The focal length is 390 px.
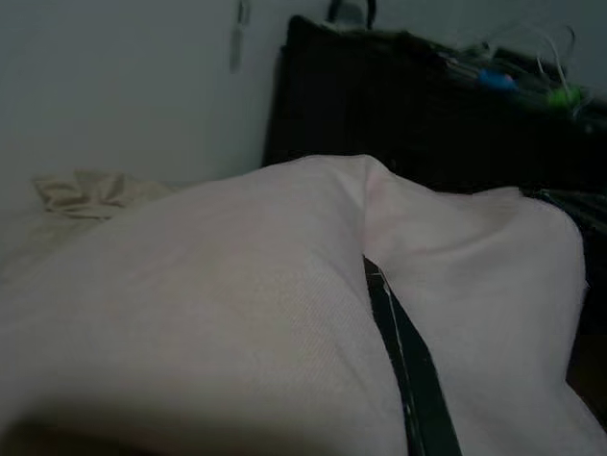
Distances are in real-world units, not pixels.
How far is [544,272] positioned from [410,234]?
0.039 m

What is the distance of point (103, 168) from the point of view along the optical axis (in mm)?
836

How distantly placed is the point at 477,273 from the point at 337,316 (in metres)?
0.061

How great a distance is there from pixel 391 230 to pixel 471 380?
5.5 cm

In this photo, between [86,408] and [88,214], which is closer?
[86,408]

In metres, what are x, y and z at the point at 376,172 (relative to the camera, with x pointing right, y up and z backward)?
(0.029, 0.022, -0.157)

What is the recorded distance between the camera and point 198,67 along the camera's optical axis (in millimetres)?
853

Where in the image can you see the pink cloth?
(236, 313)

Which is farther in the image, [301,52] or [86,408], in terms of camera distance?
[301,52]

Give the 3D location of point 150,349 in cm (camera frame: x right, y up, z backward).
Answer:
(-2.5, -2.0, -6.5)

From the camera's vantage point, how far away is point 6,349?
7.1cm

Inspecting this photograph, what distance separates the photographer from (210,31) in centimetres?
83.2

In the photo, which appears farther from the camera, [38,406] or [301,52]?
[301,52]

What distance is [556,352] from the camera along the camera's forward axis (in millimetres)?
92

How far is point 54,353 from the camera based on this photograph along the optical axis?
0.223ft

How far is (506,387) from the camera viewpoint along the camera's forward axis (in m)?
0.082

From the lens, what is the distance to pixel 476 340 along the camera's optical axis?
91mm
